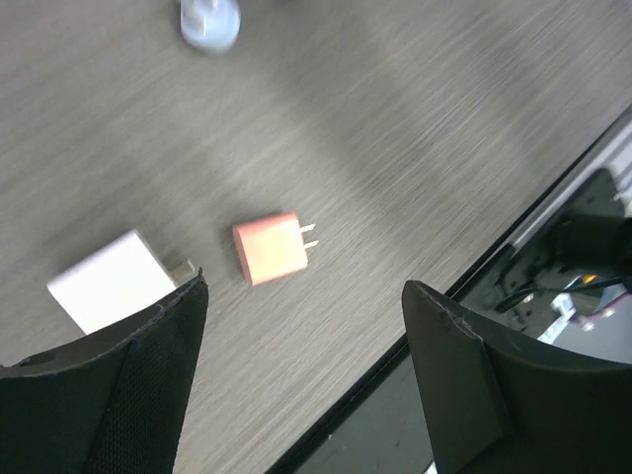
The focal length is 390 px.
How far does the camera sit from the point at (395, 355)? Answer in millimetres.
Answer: The point at (395, 355) lies at roughly 352 millimetres from the camera.
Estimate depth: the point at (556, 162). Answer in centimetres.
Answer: The point at (556, 162) appears at a camera distance of 41.1 centimetres.
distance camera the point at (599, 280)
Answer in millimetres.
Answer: The distance from the camera to the point at (599, 280) is 390 millimetres.
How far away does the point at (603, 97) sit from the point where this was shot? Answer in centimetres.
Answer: Looking through the camera, the point at (603, 97) is about 43.3 centimetres away.
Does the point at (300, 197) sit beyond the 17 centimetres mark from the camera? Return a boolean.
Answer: true
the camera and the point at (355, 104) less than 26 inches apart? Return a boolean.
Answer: true
